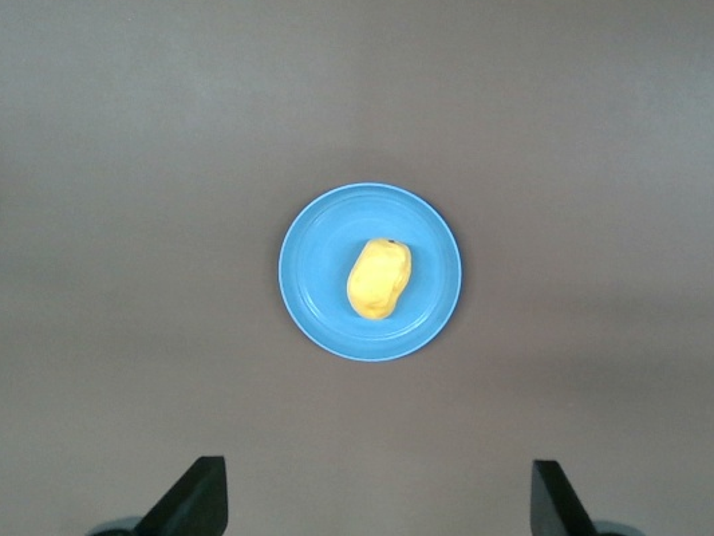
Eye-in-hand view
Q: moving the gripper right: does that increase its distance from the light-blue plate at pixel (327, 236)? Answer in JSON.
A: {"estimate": true}
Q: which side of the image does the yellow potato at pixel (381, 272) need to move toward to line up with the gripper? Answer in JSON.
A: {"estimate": "right"}
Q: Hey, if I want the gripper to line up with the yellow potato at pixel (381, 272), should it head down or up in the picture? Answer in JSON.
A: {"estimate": "up"}
